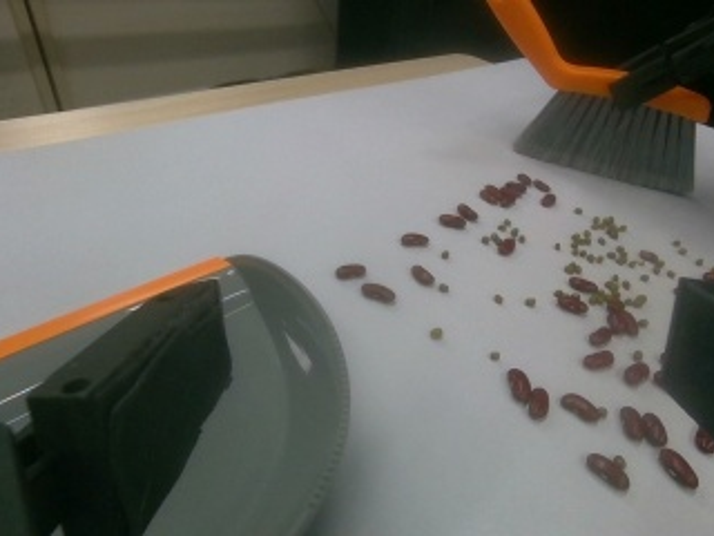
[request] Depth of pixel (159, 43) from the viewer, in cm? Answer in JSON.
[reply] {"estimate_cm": 137.6}
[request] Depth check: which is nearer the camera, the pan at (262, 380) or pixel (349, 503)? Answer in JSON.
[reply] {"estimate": "pixel (349, 503)"}
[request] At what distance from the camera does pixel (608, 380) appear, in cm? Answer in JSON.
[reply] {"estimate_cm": 21.2}
